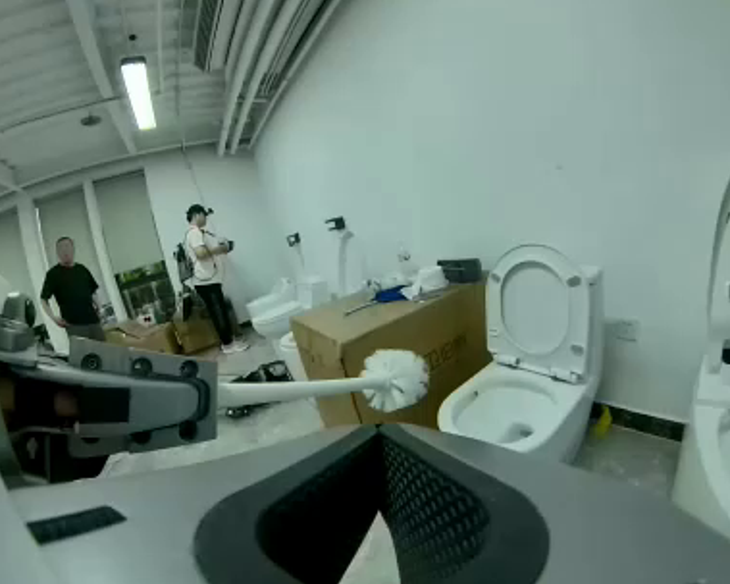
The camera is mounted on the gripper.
### How far is the spot at pixel column 328, row 97 from where the picture was taken? I need it in mm. Format: JSON
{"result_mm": 1974}

### What is the depth value of the spot at pixel column 476, row 78? I need it in mm. Format: JSON
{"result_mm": 1009}

### The spot at pixel column 305, row 41 and the spot at pixel column 401, row 480: which is further from the camera? Format: JSON
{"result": "spot at pixel column 305, row 41"}

### How far is it from the spot at pixel column 513, row 507 over to the spot at pixel column 311, row 124? I need it in mm. Format: JSON
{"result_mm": 2768}

### how far away is the spot at pixel column 311, row 124 from the camera in this shot
I need it in mm. Format: JSON
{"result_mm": 2317}

### does the spot at pixel column 513, row 507 sit further than 30 mm away from the lens
Format: JSON
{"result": true}

### If I'm looking through this camera, how far away is the spot at pixel column 584, row 234? I need it in mm. Format: JSON
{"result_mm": 875}

